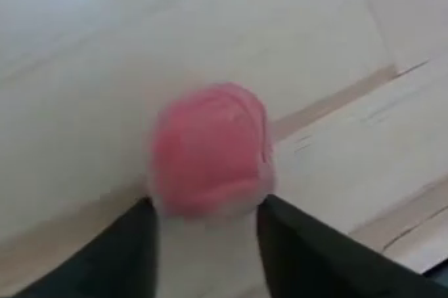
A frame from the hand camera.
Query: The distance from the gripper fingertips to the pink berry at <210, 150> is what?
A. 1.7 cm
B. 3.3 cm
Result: A
